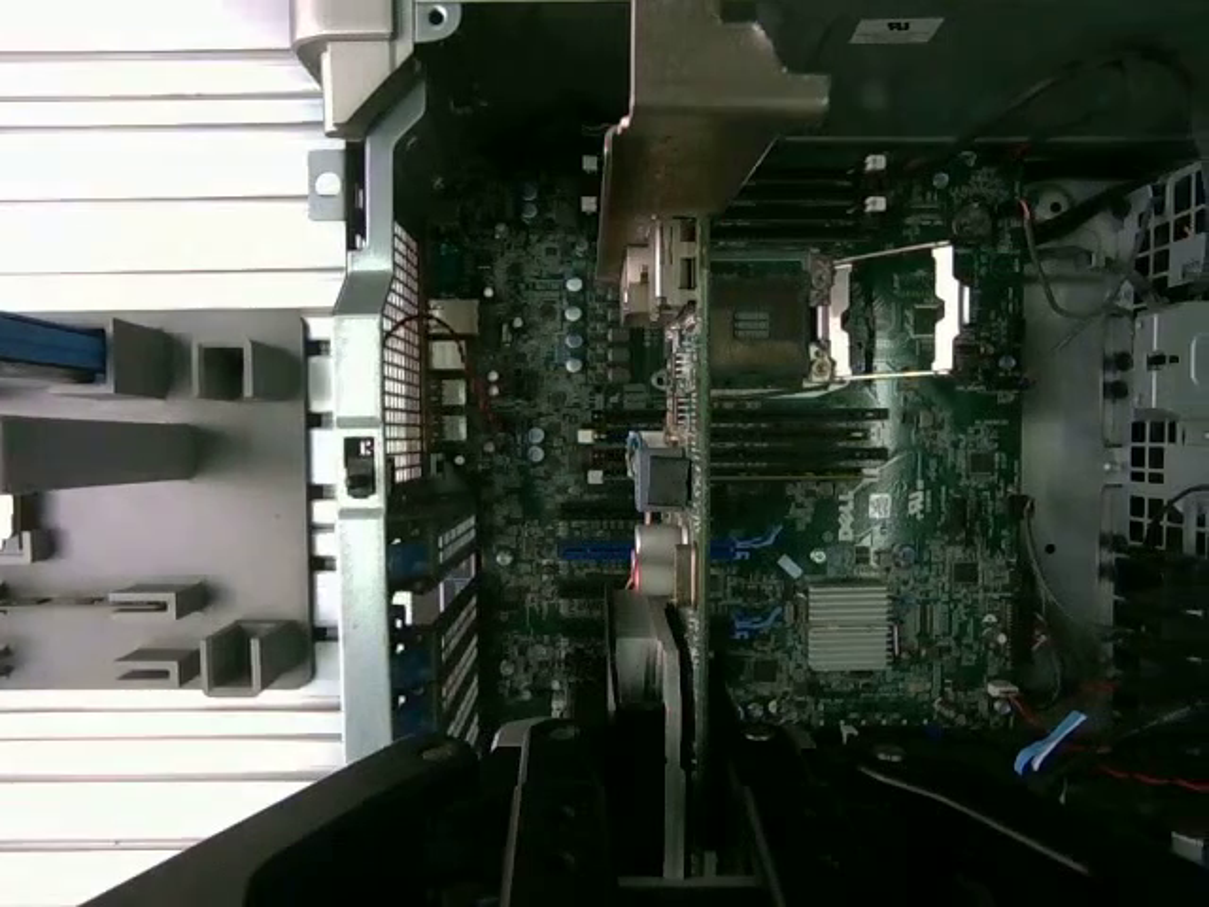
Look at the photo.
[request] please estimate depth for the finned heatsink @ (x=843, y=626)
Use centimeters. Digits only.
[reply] 38.6
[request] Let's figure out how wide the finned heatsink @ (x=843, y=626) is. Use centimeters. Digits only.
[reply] 4.3
